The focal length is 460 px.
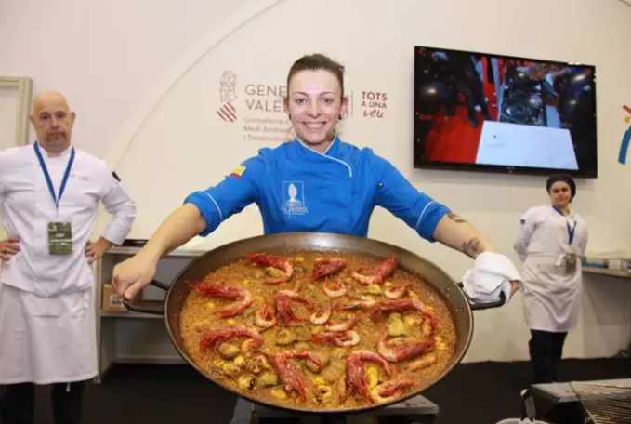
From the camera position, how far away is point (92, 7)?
3.83 meters

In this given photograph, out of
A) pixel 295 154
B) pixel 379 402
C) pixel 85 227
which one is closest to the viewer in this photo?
pixel 379 402

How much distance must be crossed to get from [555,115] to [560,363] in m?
2.31

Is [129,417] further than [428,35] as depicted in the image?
No

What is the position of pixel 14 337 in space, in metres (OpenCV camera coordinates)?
(-1.52, 0.63, 2.31)

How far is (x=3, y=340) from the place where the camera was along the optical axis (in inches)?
91.1

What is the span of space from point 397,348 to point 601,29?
483 centimetres

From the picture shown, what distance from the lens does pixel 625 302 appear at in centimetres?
455

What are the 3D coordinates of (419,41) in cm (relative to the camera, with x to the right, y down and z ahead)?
(95, -155, 417)

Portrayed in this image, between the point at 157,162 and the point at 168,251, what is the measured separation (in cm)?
289

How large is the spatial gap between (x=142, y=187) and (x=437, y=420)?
112 inches

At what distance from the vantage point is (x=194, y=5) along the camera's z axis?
3.91m

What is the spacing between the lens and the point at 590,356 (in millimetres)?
4457

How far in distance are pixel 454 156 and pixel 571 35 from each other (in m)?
1.77

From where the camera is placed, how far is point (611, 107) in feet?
14.9

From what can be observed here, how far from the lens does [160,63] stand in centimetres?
388

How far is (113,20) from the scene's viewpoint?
385 cm

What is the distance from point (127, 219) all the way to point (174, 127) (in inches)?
50.4

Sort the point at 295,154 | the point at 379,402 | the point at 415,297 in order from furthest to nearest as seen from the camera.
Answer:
the point at 295,154
the point at 415,297
the point at 379,402

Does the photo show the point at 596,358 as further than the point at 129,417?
Yes

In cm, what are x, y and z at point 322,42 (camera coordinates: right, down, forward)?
(7, -150, 405)

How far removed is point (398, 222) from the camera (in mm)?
4043

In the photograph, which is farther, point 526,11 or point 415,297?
point 526,11
